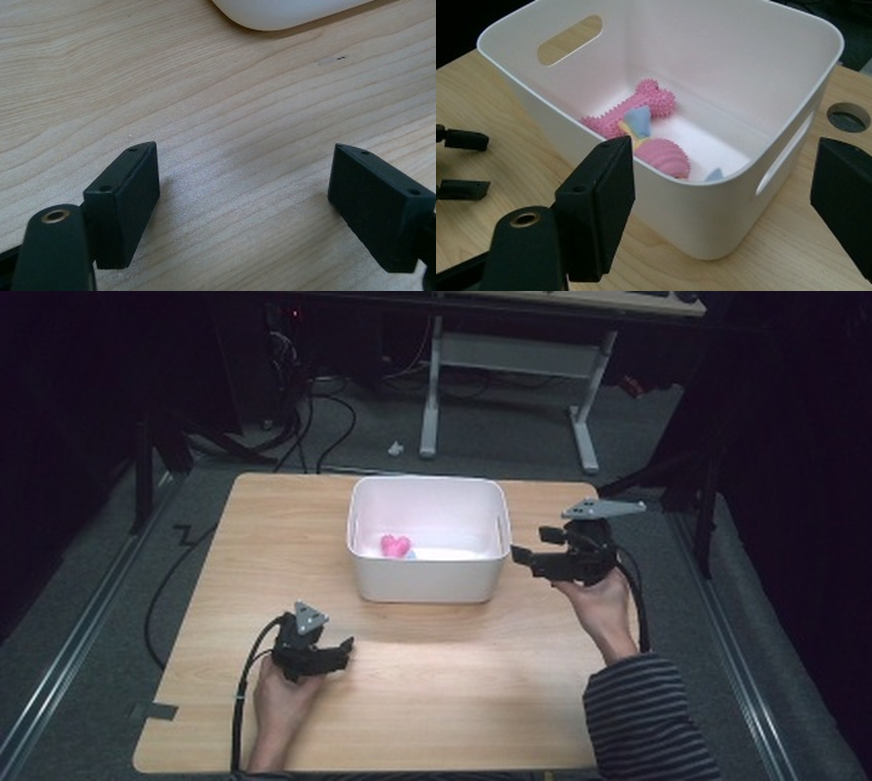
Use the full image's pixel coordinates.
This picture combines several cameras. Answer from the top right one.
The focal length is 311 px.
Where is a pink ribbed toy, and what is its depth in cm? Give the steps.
Position in the image: (664, 154)
Edge pixels: (643, 143), (689, 170)
Size in pixels = √((689 − 643)² + (170 − 143)²) = 53 px
Physical size ≈ 5.3 cm
Depth = focal length × physical size ÷ size in pixels = 311 × 5.3 ÷ 53 = 31.1 cm
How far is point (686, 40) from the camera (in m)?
0.341
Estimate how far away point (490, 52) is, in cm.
25.7
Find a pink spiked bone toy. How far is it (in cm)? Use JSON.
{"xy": [627, 109], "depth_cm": 34.9}
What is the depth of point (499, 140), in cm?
38.3
